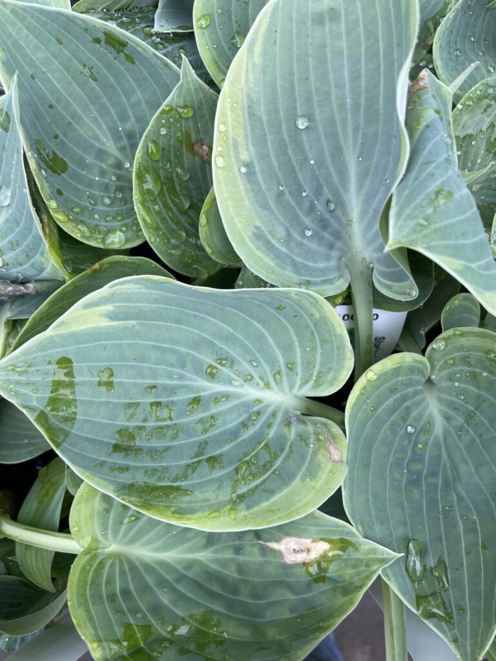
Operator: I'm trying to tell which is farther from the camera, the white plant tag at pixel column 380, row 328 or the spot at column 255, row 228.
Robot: The white plant tag at pixel column 380, row 328
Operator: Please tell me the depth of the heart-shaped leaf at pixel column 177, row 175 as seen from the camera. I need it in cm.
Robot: 30.5 cm
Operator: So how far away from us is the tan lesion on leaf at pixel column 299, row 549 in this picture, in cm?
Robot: 27.9 cm
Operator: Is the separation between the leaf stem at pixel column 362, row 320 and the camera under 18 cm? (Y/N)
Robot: N
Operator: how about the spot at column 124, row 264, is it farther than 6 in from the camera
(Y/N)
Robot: Y
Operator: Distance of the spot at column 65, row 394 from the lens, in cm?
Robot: 25.2 cm
